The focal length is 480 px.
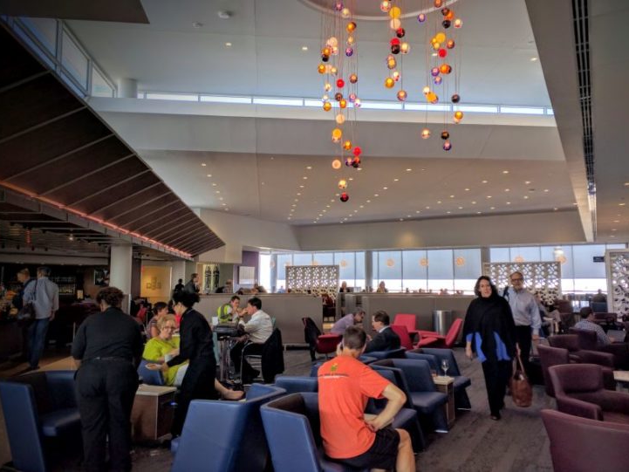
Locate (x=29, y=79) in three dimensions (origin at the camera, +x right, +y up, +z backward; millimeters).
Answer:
(-2414, 1322, -4049)

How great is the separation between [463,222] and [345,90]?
1325 cm

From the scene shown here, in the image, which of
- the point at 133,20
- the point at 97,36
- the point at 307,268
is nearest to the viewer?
the point at 133,20

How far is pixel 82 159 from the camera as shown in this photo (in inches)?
236

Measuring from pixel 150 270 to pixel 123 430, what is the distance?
57.2 feet

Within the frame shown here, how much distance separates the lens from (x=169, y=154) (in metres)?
12.3

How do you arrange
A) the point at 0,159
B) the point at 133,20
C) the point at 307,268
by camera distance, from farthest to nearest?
the point at 307,268 > the point at 0,159 > the point at 133,20

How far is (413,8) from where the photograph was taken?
28.3 ft

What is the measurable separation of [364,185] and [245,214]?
331 inches

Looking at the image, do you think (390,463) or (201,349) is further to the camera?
(201,349)

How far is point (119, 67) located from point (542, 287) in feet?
55.4

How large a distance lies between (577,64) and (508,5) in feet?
16.3

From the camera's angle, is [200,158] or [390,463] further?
[200,158]

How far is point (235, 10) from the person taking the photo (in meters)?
8.90

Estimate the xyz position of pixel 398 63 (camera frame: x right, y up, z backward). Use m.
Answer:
(1.96, 4.03, -11.17)

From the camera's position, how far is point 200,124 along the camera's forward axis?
11.4 m

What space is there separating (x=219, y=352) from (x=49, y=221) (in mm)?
3304

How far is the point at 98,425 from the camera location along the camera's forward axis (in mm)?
3629

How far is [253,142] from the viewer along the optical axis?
38.5ft

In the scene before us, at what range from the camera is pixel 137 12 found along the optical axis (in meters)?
3.62

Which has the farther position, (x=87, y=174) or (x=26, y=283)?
(x=26, y=283)

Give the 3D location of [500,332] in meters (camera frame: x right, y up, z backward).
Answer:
(2.08, -1.08, -5.35)

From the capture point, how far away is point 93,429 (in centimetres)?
362
